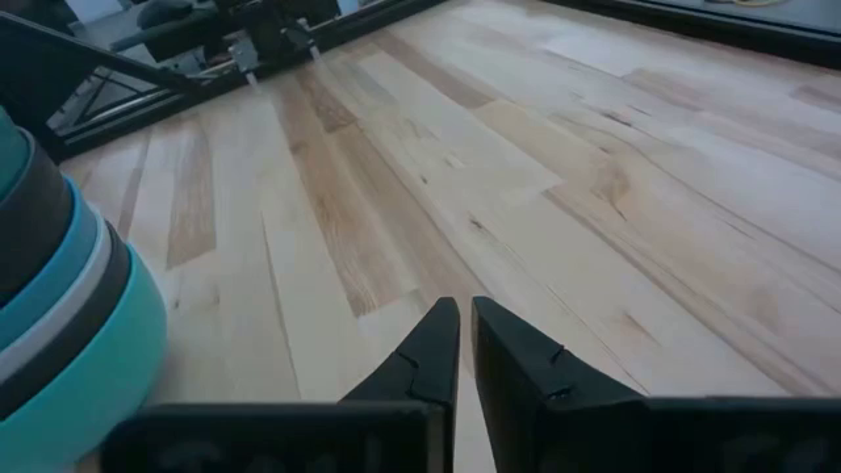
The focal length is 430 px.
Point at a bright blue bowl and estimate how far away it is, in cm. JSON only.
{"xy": [40, 294], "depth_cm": 17.9}
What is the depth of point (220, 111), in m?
0.614
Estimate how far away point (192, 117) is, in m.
0.625
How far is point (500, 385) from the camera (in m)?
0.077
